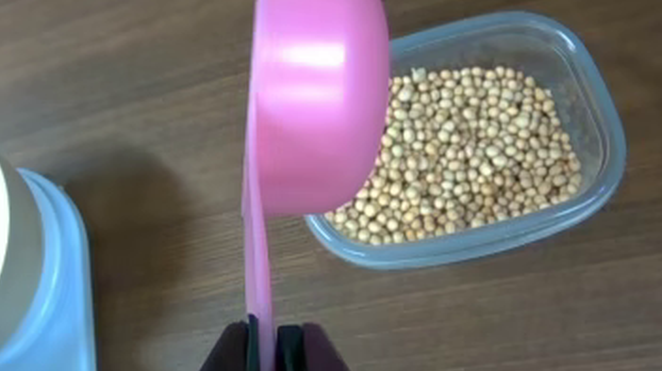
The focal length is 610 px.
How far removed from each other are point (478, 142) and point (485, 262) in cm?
7.2

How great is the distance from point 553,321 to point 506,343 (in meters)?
0.03

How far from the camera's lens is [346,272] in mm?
379

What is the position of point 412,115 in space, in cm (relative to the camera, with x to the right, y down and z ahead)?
(4.4, -3.9, 34.0)

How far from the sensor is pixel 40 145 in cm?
45.0

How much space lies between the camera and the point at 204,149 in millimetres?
421

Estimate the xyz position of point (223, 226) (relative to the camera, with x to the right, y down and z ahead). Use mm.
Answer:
(-72, 27, 404)

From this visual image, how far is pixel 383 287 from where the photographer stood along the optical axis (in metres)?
0.37

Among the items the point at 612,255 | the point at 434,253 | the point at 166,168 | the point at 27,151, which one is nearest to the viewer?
the point at 434,253

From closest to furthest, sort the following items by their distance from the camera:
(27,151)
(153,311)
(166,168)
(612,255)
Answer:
(612,255)
(153,311)
(166,168)
(27,151)

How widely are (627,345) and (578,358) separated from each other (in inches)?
1.00

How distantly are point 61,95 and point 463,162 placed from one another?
31.3 centimetres

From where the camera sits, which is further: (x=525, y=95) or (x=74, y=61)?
(x=74, y=61)

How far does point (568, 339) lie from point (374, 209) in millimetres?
128

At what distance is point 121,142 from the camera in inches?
17.15

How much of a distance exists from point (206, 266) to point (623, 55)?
291mm

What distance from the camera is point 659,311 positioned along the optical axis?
34.2 cm

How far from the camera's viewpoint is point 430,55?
33.9 centimetres

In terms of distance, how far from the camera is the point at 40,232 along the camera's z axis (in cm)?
35.8

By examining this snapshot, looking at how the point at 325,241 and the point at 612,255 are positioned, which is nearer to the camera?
the point at 325,241

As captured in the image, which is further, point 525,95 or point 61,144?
point 61,144

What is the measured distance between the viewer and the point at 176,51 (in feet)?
1.47

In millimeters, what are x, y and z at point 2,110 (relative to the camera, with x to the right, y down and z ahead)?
(-264, -60, 466)
